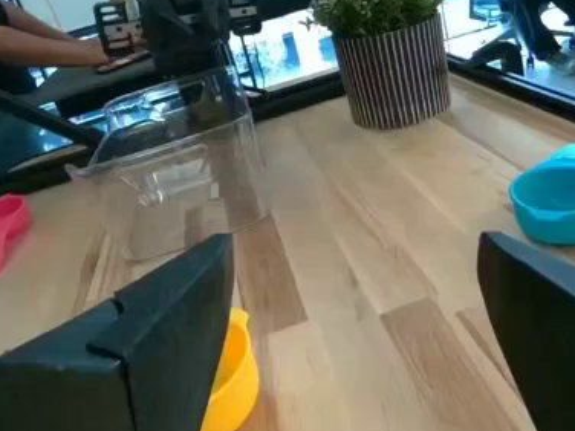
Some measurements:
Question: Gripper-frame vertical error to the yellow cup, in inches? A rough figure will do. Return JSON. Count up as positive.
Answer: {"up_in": -6}

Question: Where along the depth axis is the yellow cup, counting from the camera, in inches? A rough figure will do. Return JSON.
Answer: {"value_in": 10}

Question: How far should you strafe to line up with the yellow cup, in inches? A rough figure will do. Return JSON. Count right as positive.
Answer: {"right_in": -2}

